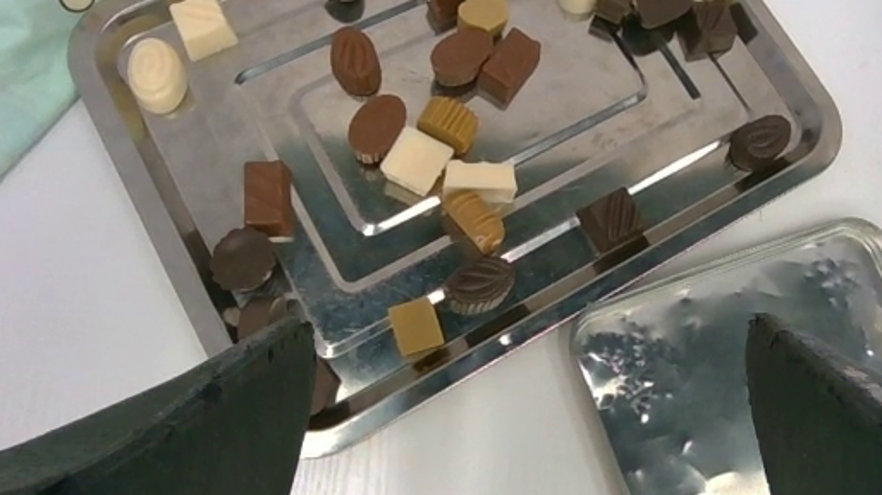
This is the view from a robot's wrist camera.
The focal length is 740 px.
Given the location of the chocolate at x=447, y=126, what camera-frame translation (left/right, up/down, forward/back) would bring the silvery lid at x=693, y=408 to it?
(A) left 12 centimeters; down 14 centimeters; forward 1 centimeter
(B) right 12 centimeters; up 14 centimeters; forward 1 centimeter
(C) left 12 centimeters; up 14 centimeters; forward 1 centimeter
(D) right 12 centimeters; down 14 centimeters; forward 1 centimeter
C
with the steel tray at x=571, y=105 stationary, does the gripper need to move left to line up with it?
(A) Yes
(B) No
B
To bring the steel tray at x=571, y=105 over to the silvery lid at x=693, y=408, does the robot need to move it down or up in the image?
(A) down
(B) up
A
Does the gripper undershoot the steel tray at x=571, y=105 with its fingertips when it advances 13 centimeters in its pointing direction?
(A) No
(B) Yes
B
